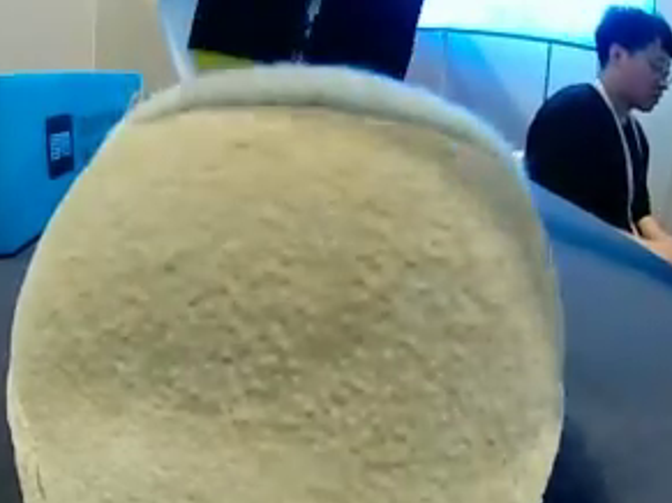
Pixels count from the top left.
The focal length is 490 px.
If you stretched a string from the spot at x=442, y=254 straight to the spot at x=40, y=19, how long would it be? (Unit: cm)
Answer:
283.2 centimetres
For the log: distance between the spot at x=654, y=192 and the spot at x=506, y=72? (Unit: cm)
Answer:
96.8 centimetres
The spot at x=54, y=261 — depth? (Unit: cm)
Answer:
4.9 centimetres
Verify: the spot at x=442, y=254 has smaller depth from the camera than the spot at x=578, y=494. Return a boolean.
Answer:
True
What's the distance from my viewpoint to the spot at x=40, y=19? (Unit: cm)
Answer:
204.9 centimetres
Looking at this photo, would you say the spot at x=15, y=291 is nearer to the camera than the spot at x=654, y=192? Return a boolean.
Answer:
True
